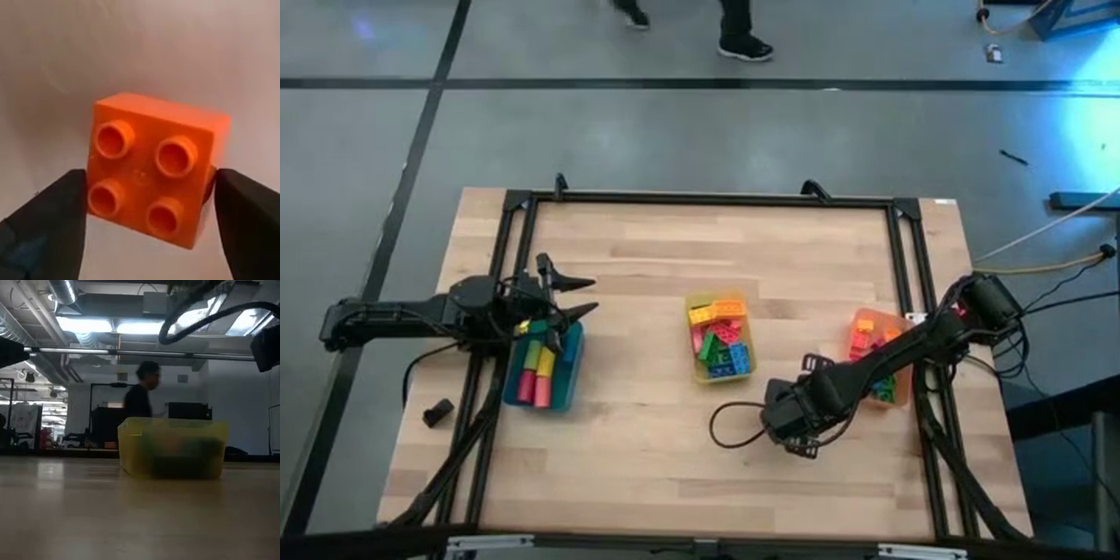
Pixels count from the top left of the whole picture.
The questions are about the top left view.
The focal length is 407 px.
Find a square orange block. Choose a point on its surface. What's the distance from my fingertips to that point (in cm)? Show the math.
Where the fingertips would meet: at (156, 189), depth ≈ 10.9 cm
Square orange block: at (154, 166), depth ≈ 9.8 cm
Ahead = object depth - fingertip depth = 9.8 - 10.9 = -1.1 cm
Right of the fingertips ≈ -0.2 cm
Down from the fingertips ≈ -0.7 cm
Distance = √(ahead² + right² + down²) = √((-1.1)² + (-0.2)² + (-0.7)²) = 1.3 cm
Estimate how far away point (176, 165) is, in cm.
9.5
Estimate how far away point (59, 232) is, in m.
0.07
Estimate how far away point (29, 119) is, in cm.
13.3
